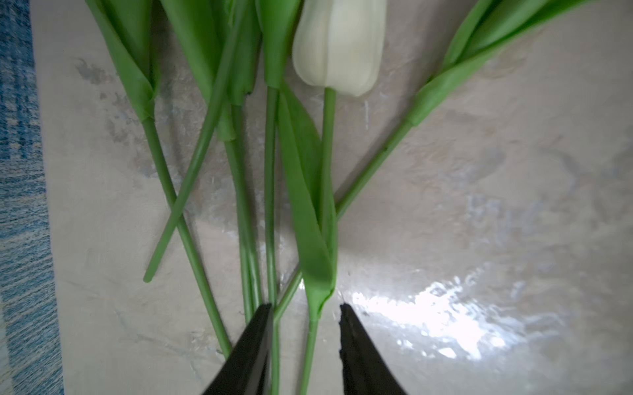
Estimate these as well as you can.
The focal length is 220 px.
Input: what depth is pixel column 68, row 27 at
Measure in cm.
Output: About 11.6 centimeters.
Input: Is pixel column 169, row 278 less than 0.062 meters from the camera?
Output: No.
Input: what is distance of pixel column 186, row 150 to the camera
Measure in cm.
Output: About 11.8 centimeters.
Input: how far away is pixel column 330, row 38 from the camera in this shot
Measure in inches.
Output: About 2.7 inches.
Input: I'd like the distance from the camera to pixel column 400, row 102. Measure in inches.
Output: About 3.8 inches.
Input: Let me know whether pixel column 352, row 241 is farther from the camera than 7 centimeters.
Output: Yes.
